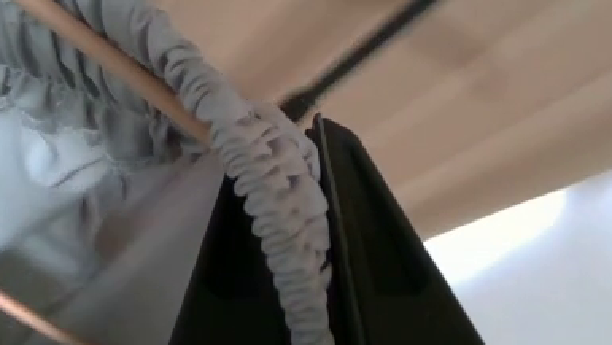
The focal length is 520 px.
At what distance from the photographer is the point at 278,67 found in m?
0.979

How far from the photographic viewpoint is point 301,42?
0.916m

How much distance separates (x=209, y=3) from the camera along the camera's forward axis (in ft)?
2.643

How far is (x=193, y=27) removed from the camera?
33.45 inches

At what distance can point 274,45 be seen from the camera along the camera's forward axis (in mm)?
916
